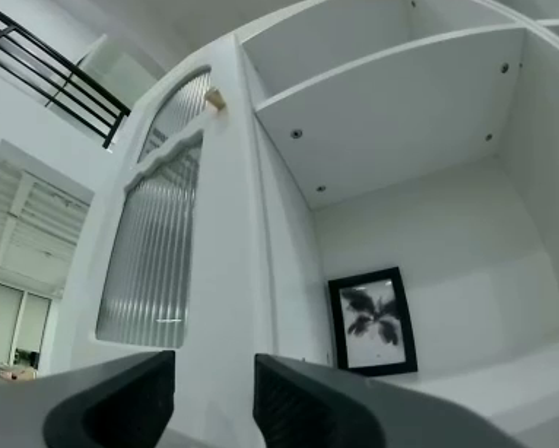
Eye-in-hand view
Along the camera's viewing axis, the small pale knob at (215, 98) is 23.4 cm out.
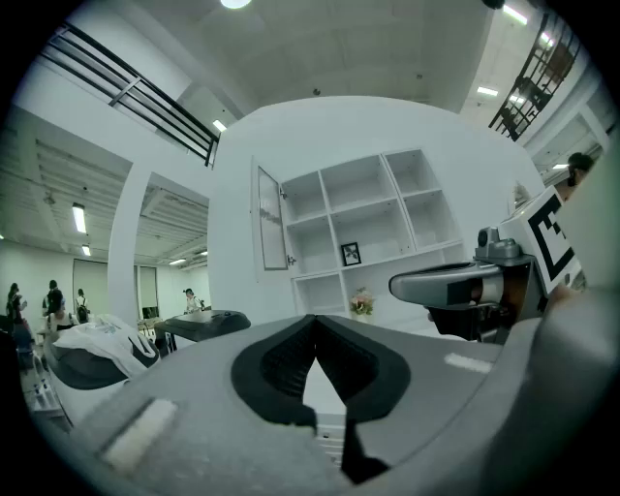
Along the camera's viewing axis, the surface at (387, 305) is 84.1 cm out.
